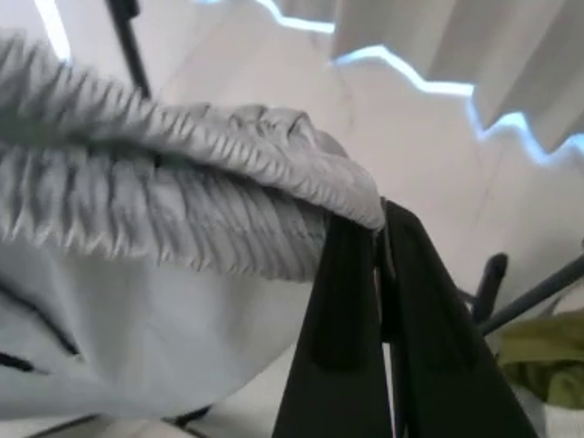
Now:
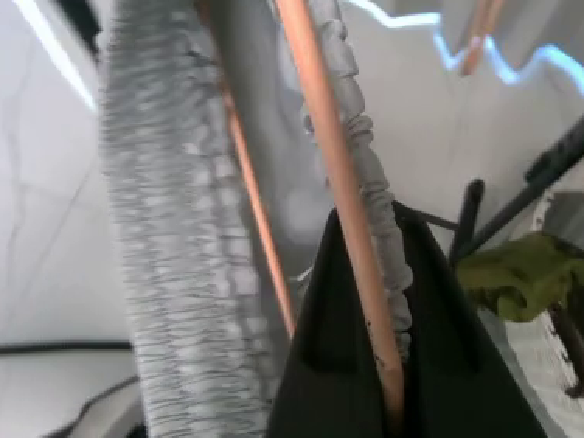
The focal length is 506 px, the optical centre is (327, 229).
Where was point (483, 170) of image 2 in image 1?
[508, 245]
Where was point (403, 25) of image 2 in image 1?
[436, 91]
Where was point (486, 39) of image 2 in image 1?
[519, 118]
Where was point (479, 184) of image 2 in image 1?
[503, 258]
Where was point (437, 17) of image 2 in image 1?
[471, 89]
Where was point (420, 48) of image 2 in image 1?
[451, 117]
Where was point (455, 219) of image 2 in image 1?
[474, 293]
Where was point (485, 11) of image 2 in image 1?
[525, 87]
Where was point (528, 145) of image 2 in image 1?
[555, 228]
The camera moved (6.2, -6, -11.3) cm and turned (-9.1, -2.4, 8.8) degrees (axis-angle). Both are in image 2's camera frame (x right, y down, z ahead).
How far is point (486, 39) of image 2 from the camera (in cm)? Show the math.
In image 1: (519, 118)
Lens distortion: small
Without the rotation = (519, 118) rotated by (9.1, 2.4, -8.8) degrees = (528, -5)
Parallax in y = -5 - 39 = -44 px
Pixels from centre = -5 - 229 = -234 px
Depth = (focal length · move down - pixels from centre · move ahead) / parallax = (506 · (-6) - (-234) · (-11.3)) / (-44) = (-3036 - 2644.2) / (-44) = -5680.2 / (-44) = 129.1 cm
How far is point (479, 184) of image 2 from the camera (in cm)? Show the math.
In image 1: (503, 258)
Lens distortion: small
Without the rotation = (503, 258) rotated by (9.1, 2.4, -8.8) degrees = (525, 148)
Parallax in x = 525 - 479 = 46 px
Pixels from centre = 525 - 327 = 198 px
Depth = (focal length · move right - pixels from centre · move ahead) / parallax = (506 · 6.2 - 198 · (-11.3)) / 46 = (3137.2 - (-2237.4)) / 46 = 5374.6 / 46 = 116.8 cm
